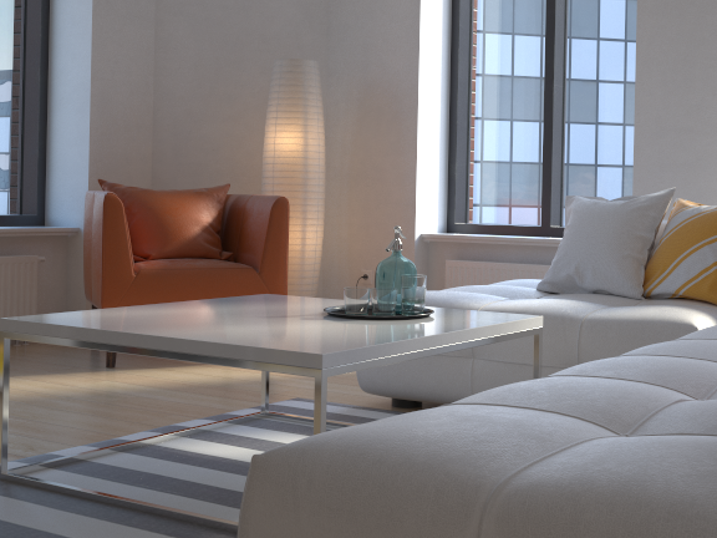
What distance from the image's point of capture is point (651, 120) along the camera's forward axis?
538 centimetres

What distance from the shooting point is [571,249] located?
4.38 meters

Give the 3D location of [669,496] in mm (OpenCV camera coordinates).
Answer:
(389, 285, 1371)

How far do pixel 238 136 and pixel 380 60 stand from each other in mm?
941

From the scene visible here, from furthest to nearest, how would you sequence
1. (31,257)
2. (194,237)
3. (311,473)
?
(31,257) → (194,237) → (311,473)

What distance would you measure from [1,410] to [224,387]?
1.61 meters

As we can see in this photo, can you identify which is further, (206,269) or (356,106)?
(356,106)

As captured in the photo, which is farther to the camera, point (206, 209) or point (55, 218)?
point (55, 218)

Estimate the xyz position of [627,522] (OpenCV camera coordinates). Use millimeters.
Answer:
(331, 311, 1352)

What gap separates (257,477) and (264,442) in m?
1.92

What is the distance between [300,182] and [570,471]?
464cm

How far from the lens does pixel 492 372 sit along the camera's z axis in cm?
387

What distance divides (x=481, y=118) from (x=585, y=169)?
75cm

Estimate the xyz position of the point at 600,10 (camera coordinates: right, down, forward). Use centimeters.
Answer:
(135, -144, 600)

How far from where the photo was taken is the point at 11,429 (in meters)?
3.83

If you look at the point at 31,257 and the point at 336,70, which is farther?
the point at 336,70

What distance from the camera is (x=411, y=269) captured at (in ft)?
10.9

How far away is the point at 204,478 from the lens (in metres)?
3.12

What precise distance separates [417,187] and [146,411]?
2.55 m

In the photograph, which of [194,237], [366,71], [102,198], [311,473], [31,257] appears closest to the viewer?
[311,473]

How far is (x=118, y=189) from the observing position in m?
5.59

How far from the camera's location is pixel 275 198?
538 cm

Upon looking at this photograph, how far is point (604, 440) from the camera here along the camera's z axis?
1.70 metres
